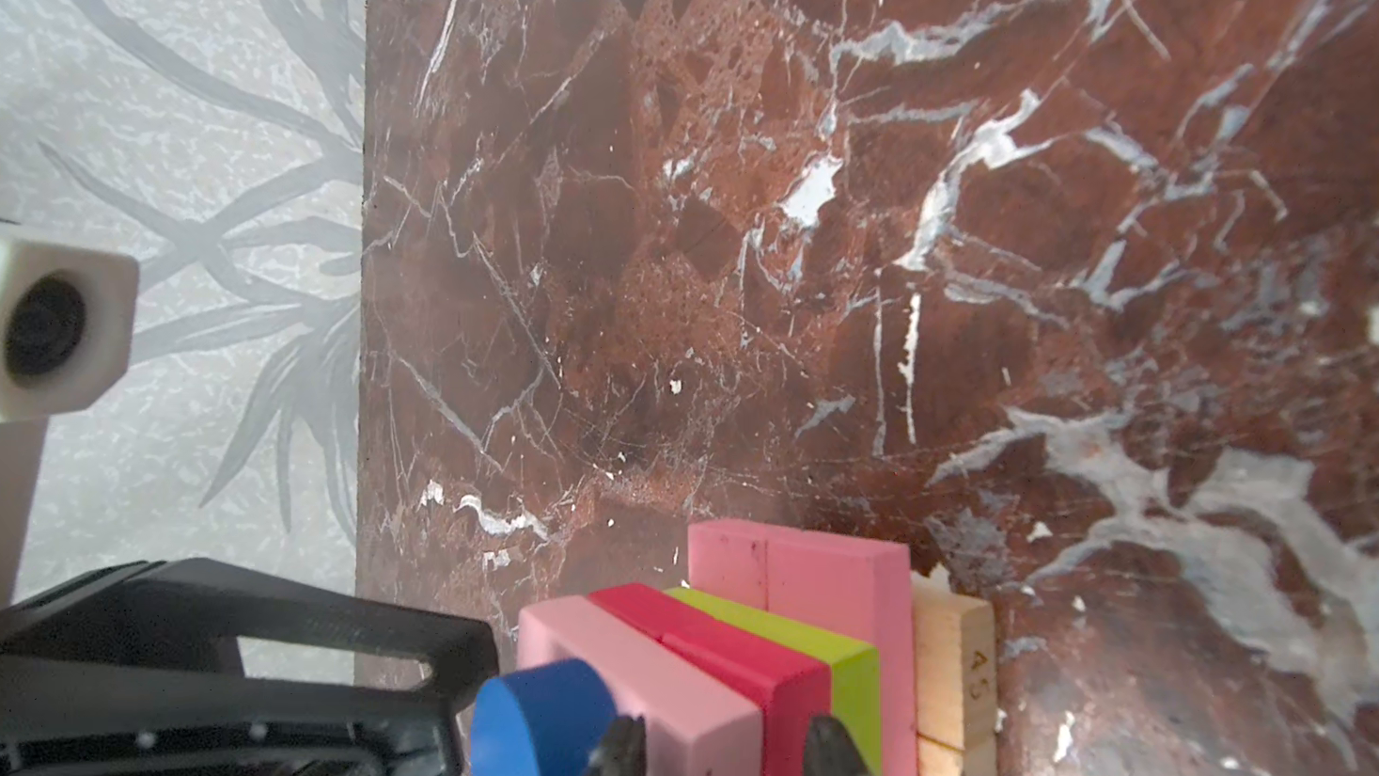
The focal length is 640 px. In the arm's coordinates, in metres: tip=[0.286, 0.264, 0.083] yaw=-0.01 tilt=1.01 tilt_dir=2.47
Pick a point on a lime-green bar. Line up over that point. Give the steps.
Lime-green bar: pixel (837, 650)
Spot straight below the gripper: (717, 743)
Offset right in the picture ≈ -0.003 m
Offset up in the picture ≈ 0.006 m
Picture right, in the arm's axes = (cos(yaw), sin(yaw)) = (cos(-0.01), sin(-0.01)) = (1.000, -0.010)
Picture up, in the arm's axes = (-sin(yaw), cos(yaw)) = (0.010, 1.000)
Move = offset right × picture right + offset up × picture up = -0.003 × (1.000, -0.010) + 0.006 × (0.010, 1.000) = (-0.003, 0.006) m
Goal = tip + move = (0.286, 0.264) + (-0.003, 0.006) = (0.283, 0.270) m
Length of the move = √((-0.003)² + 0.006²) = 0.007 m
Lined up before moving (within 0.02 m)? 0.007 < 0.02, so yes
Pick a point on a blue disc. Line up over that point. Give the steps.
Blue disc: pixel (542, 720)
Spot straight below the gripper: (717, 743)
Offset right in the picture ≈ -0.020 m
Offset up in the picture ≈ 0.002 m
Picture right, in the arm's axes = (cos(yaw), sin(yaw)) = (cos(-0.01), sin(-0.01)) = (1.000, -0.010)
Picture up, in the arm's axes = (-sin(yaw), cos(yaw)) = (0.010, 1.000)
Move = offset right × picture right + offset up × picture up = -0.020 × (1.000, -0.010) + 0.002 × (0.010, 1.000) = (-0.020, 0.002) m
Goal = tip + move = (0.286, 0.264) + (-0.020, 0.002) = (0.266, 0.266) m
Length of the move = √((-0.020)² + 0.002²) = 0.02010 m
Lined up before moving (within 0.02 m)? 0.02010 ≥ 0.02, so no
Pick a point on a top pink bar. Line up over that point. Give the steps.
Top pink bar: pixel (824, 579)
Spot straight below the gripper: (717, 743)
Offset right in the picture ≈ -0.014 m (measured parallel to the ground, though from here the point appears right of the landing spot)
Offset up in the picture ≈ 0.015 m
Picture right, in the arm's axes = (cos(yaw), sin(yaw)) = (cos(-0.01), sin(-0.01)) = (1.000, -0.010)
Picture up, in the arm's axes = (-sin(yaw), cos(yaw)) = (0.010, 1.000)
Move = offset right × picture right + offset up × picture up = -0.014 × (1.000, -0.010) + 0.015 × (0.010, 1.000) = (-0.014, 0.015) m
Goal = tip + move = (0.286, 0.264) + (-0.014, 0.015) = (0.272, 0.279) m
Length of the move = √((-0.014)² + 0.015²) = 0.021 m
Lined up before moving (within 0.02 m)? 0.021 ≥ 0.02, so no
